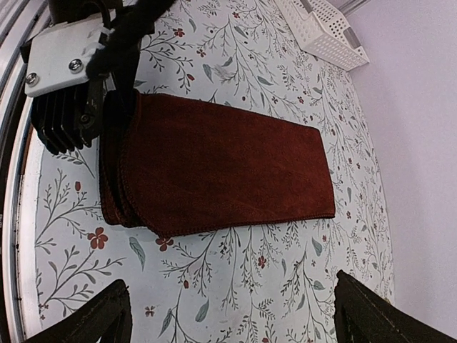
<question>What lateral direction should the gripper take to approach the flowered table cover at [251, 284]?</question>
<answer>Right.</answer>
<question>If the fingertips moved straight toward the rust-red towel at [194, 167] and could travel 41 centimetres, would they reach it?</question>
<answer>Yes.</answer>
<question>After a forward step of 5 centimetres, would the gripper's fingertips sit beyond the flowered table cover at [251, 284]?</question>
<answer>No.</answer>
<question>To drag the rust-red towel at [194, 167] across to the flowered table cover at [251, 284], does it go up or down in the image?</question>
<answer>Down.</answer>
